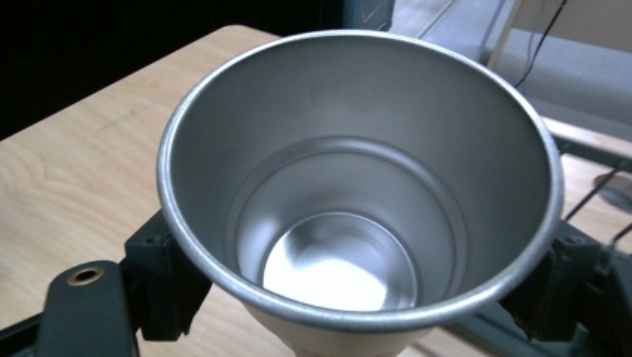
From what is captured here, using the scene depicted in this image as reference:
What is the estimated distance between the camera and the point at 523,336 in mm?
191

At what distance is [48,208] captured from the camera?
28.1 cm

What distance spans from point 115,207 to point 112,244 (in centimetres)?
3.9

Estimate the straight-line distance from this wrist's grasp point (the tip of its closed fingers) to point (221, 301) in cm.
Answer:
15.7

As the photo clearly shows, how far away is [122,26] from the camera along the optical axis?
99.8 centimetres

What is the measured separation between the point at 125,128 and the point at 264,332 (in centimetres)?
27.2

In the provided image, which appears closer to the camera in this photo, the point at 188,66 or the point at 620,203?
the point at 620,203

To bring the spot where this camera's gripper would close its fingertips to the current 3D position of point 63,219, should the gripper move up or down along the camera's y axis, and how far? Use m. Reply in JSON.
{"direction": "down", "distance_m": 0.029}

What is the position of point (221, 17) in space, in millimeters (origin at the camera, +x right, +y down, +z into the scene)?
(-378, -649, 1297)

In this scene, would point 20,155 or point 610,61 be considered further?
point 610,61

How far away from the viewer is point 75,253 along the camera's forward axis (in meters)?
0.251

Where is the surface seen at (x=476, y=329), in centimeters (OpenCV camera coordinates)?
(9.8, 9.3, 19.7)

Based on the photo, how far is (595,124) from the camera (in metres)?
1.425

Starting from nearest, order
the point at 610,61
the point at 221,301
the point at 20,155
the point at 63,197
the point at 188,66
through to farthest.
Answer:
the point at 221,301 → the point at 63,197 → the point at 20,155 → the point at 188,66 → the point at 610,61

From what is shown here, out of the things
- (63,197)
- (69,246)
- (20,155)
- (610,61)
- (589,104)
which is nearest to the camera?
(69,246)

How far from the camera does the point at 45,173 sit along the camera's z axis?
1.017 ft

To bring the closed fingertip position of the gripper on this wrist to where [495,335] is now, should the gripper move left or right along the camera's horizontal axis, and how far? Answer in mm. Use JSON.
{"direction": "right", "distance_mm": 100}

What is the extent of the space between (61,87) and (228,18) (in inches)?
27.22

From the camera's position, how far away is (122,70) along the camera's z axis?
3.495ft

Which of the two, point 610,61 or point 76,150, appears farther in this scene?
point 610,61

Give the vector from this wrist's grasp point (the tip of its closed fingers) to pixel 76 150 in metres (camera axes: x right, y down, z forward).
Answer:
(-0.254, -0.034, 0.218)

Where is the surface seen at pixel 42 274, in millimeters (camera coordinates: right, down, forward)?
(-204, 72, 241)

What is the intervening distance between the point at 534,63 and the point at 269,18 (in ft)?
4.751

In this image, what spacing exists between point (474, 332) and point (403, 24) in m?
2.064

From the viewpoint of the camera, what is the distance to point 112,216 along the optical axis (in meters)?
0.274

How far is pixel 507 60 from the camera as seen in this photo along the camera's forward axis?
1731 millimetres

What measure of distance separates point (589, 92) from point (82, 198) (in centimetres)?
205.8
